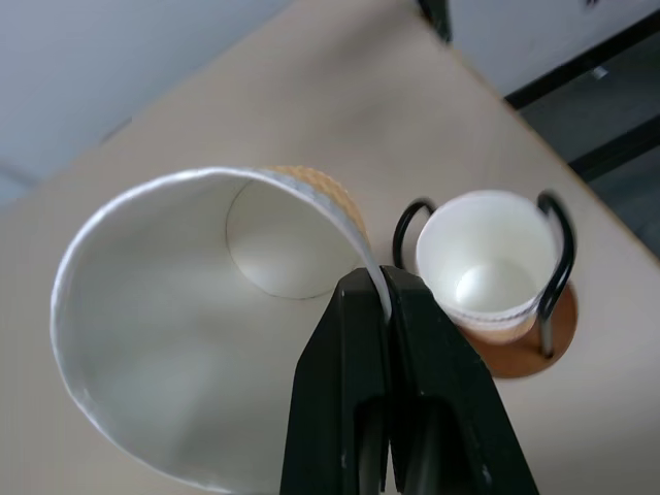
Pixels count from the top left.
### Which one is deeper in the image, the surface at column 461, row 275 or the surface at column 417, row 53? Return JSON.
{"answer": "surface at column 417, row 53"}

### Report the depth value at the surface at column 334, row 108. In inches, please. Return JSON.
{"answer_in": 18.6}

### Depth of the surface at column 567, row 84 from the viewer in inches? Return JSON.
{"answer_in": 40.1}

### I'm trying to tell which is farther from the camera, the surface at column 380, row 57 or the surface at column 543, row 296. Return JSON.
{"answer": "surface at column 380, row 57"}

